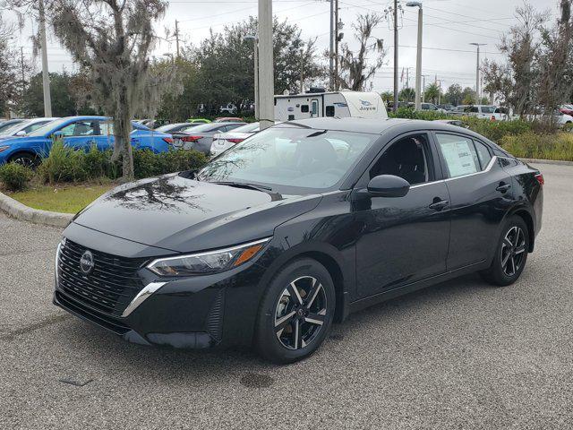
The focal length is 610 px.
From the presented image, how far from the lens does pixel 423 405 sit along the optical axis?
3.49 metres

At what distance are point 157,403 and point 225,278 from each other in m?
0.80

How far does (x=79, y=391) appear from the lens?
353cm

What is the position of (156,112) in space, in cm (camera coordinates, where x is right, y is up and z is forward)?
(-269, 211, 1250)

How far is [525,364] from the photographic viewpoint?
13.4 ft

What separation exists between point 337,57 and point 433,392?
32.5m

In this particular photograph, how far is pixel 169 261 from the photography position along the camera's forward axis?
140 inches

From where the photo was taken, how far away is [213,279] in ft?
11.6

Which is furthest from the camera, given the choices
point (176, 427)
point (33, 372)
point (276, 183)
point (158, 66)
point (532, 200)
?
point (158, 66)

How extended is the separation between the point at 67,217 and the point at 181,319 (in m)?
5.35

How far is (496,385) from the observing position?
3.77 m

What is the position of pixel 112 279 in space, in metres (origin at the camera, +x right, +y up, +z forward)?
(-1.05, -0.39, 3.66)

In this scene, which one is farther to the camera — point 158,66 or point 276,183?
point 158,66

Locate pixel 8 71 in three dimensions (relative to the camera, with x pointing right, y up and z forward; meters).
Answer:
(-15.43, 7.98, 33.66)

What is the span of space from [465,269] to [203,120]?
98.0ft

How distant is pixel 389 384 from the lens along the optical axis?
3.74 m

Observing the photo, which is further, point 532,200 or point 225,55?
point 225,55

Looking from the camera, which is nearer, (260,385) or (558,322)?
(260,385)

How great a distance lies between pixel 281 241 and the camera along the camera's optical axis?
3805mm

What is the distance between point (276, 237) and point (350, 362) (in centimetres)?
102

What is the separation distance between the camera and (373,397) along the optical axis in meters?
3.57

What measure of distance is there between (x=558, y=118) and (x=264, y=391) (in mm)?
21706

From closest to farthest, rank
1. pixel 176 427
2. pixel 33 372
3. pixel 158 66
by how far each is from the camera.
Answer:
pixel 176 427
pixel 33 372
pixel 158 66
